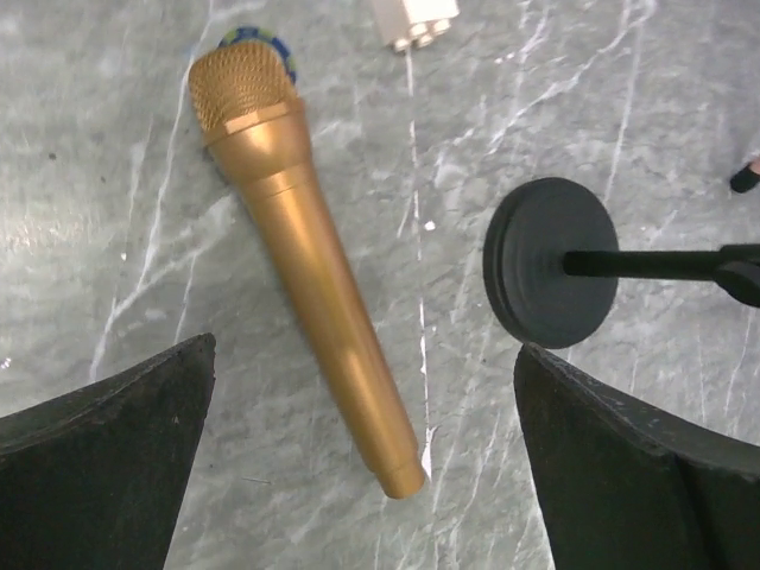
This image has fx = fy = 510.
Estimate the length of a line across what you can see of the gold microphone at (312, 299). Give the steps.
Physical size ≈ 21.3 cm
Edge pixels: (228, 45), (370, 471)
Size in pixels = sqrt((370 - 228)^2 + (471 - 45)^2) = 449 px
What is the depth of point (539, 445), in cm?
12.4
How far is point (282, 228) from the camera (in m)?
0.230
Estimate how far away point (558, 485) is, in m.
0.110
